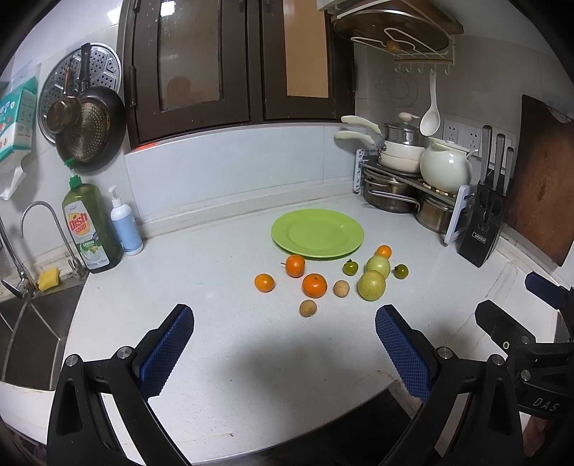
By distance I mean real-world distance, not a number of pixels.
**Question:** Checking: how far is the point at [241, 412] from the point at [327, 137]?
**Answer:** 73.6 centimeters or so.

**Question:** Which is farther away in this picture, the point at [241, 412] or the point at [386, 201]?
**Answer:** The more distant is the point at [386, 201].

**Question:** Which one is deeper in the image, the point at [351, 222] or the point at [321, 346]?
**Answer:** That would be the point at [351, 222].

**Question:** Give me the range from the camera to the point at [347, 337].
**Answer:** Looks like 30.0 centimeters.

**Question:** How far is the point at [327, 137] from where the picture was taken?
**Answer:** About 65.5 centimeters.

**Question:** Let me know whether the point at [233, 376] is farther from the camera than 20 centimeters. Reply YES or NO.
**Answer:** YES

